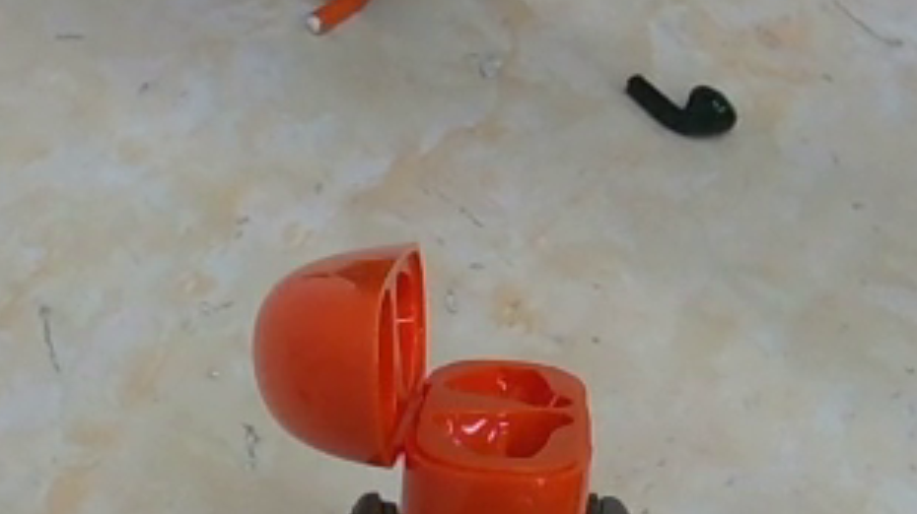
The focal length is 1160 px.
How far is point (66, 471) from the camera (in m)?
0.251
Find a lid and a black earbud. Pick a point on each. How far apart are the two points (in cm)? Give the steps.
Lid: pixel (344, 326), depth ≈ 11.8 cm
Black earbud: pixel (705, 113), depth ≈ 32.0 cm
Gap in the image plane ≈ 10.1 cm
Depth gap = 32.0 − 11.8 = 20.2 cm
Straight-line distance = √(gap in the image plane² + depth gap²) = √(10.1² + 20.2²) = 22.6 cm
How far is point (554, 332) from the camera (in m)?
0.283
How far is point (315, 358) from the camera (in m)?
0.119
